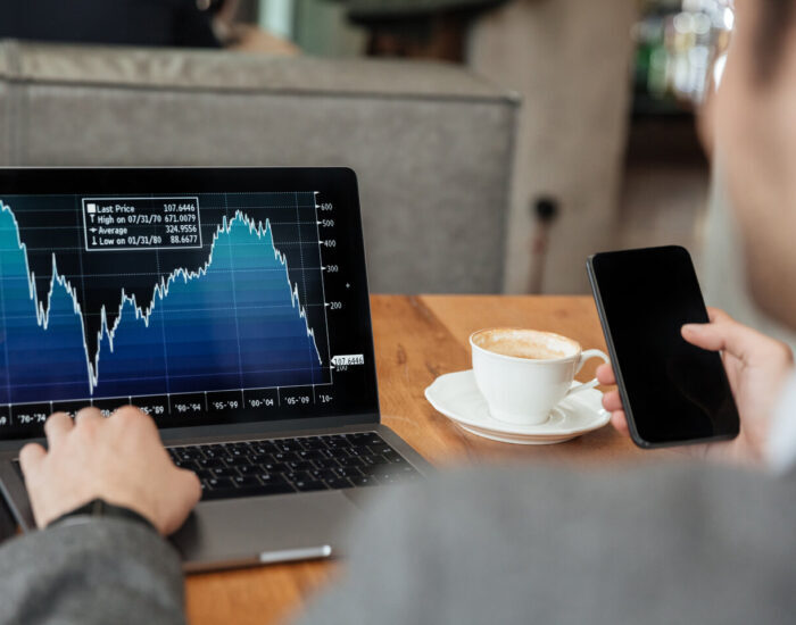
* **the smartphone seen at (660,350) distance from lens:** 112 cm
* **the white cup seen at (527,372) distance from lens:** 112 cm
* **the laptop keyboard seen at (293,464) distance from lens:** 104 cm
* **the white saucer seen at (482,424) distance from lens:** 112 cm
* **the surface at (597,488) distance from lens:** 66 cm
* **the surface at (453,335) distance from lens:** 138 cm
